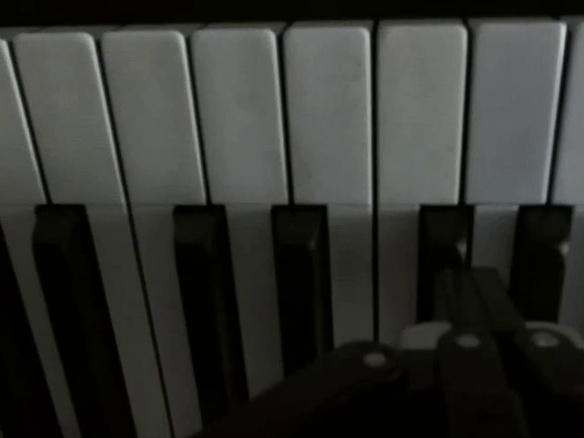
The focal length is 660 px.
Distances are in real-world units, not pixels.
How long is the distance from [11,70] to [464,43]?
0.385 feet

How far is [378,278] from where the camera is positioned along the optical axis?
19.1cm

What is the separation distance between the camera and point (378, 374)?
0.11 metres

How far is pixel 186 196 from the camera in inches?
7.42

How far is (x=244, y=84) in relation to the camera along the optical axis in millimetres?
173

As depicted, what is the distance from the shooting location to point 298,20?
0.18 meters

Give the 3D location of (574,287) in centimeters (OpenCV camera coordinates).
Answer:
(8.1, 1.9, 18.3)

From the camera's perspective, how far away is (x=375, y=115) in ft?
0.56

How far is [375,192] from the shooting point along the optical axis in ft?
0.60

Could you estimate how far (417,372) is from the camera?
0.12m

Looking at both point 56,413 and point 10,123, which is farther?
point 56,413

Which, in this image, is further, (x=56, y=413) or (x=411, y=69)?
(x=56, y=413)

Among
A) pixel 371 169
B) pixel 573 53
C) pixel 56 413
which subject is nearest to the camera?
pixel 573 53

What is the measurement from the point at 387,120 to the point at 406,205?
0.03 m

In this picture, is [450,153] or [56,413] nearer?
[450,153]

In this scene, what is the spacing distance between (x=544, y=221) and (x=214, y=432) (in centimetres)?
11.1

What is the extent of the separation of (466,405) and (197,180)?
0.11 m

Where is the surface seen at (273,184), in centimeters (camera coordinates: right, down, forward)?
(-0.5, -0.9, 18.3)

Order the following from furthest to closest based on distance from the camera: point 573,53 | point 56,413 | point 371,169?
point 56,413 > point 371,169 > point 573,53

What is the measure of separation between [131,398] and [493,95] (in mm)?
151

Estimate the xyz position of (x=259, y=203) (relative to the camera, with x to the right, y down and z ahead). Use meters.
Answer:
(-0.009, -0.004, 0.186)

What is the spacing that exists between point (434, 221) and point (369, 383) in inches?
2.96

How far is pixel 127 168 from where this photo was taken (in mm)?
188
